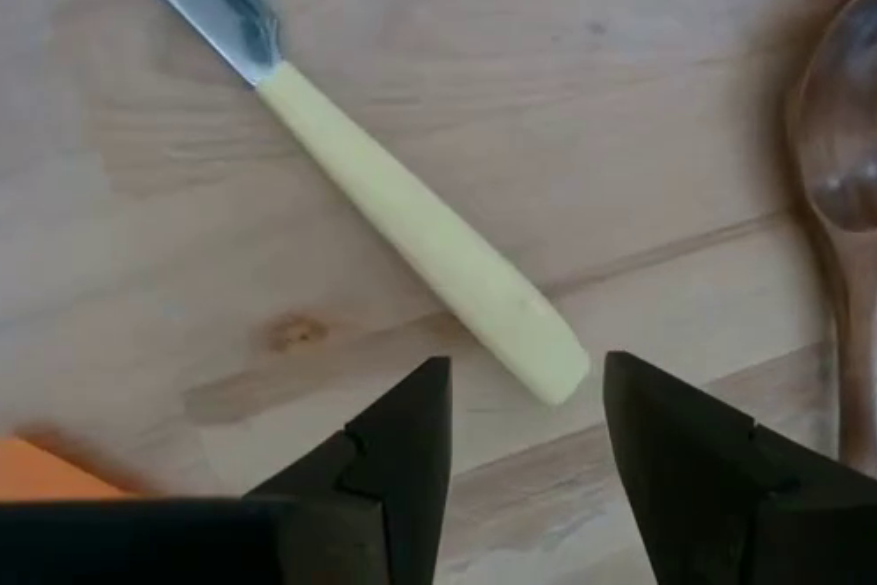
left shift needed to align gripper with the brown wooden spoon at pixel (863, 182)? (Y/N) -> N
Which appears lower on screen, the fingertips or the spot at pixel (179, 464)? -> The spot at pixel (179, 464)
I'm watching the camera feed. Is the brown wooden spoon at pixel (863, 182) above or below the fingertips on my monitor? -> Above
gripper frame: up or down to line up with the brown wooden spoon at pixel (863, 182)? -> Up
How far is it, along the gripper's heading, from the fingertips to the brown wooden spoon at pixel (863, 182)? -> Approx. 0.063 m
